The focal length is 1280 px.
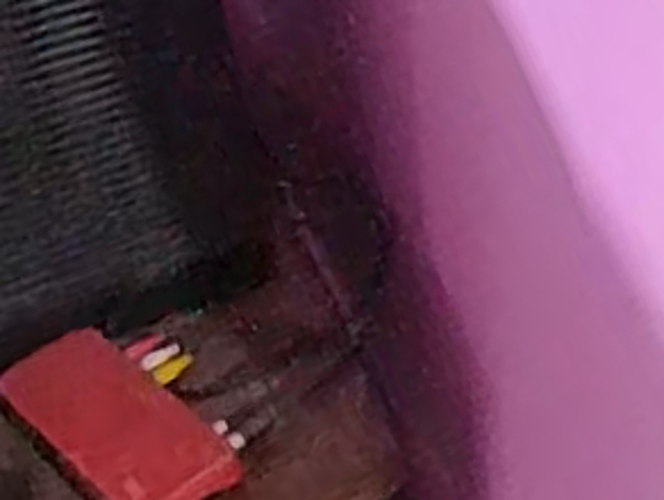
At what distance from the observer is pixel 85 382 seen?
79.6 cm

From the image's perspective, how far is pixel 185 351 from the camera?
80.2 centimetres

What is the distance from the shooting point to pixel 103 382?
79.6 cm

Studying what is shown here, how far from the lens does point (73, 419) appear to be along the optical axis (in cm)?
78.7

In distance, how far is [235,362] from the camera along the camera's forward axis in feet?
2.661

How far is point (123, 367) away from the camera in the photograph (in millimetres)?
797

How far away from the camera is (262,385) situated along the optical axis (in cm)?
80.0

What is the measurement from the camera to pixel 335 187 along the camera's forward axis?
3.140 ft

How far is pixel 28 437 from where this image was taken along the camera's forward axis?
2.587 ft
